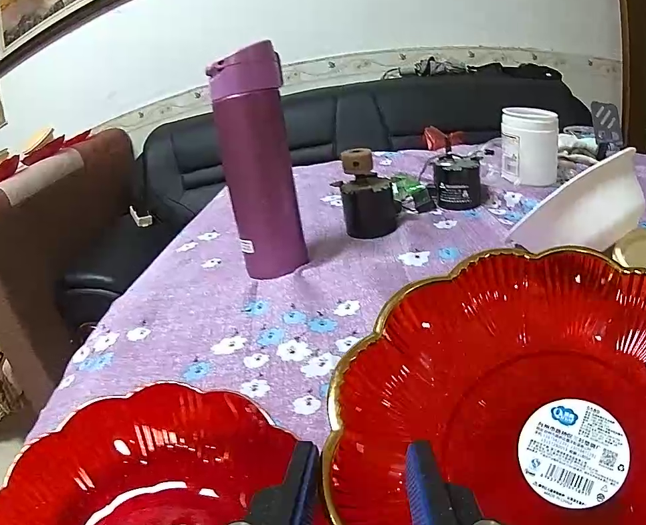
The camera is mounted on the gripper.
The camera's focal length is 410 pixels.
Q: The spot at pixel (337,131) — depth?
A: Approximately 1505 mm
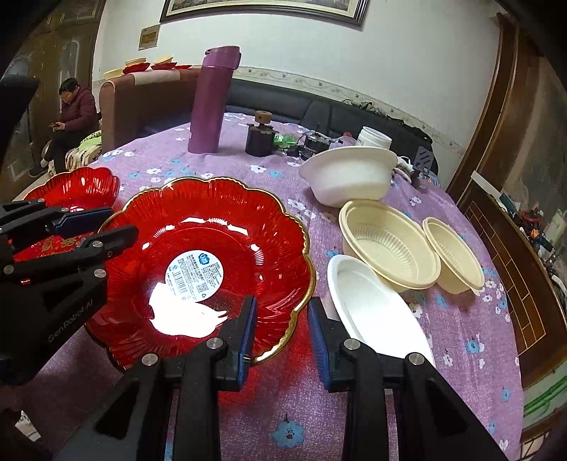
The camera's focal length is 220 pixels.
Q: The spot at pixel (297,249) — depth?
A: Approximately 146 mm
